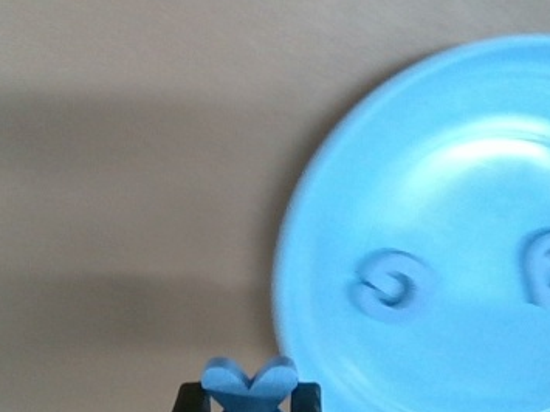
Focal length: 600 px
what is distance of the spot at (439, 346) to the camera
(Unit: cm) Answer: Approximately 26.4 centimeters.
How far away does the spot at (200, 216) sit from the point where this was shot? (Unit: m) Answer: 0.252 meters.
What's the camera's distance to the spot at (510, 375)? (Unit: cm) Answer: Roughly 26.8 centimeters from the viewpoint.
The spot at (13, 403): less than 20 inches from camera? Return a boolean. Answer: True
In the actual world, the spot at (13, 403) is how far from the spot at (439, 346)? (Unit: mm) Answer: Estimated: 190 millimeters.
